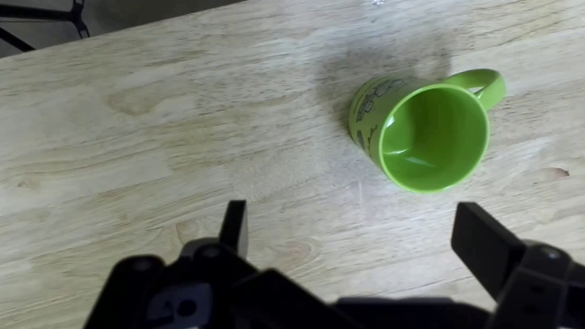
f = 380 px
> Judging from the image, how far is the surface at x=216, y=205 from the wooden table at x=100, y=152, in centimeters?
12.1 cm
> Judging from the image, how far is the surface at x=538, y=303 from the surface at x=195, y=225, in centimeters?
34.5 cm
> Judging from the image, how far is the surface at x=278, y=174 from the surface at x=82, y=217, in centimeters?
20.0 cm
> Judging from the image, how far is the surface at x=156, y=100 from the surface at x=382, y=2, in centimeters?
22.2 cm
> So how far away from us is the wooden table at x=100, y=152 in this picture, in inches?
14.2 in
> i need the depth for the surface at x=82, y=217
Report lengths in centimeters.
37.8 cm
